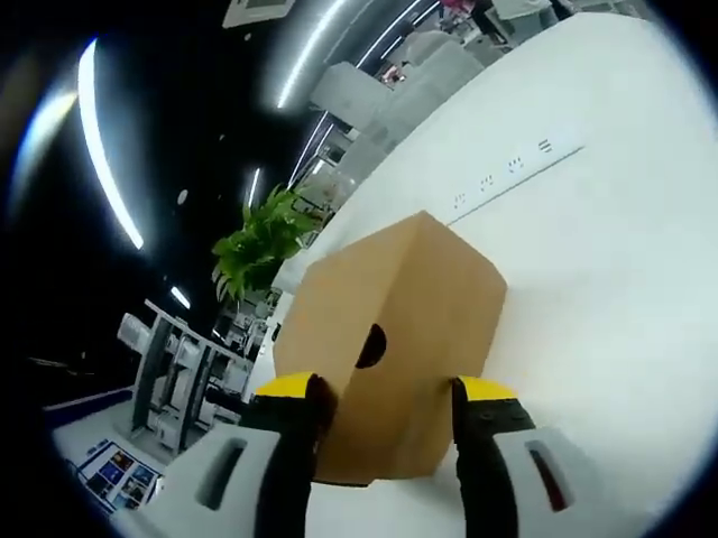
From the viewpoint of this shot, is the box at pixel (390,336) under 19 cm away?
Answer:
yes
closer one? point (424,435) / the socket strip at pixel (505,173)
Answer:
point (424,435)
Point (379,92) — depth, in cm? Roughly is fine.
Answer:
about 407 cm
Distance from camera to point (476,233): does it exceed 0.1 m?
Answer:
yes
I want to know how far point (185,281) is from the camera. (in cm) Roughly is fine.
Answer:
about 327 cm
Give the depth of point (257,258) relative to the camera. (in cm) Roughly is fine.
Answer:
about 59 cm
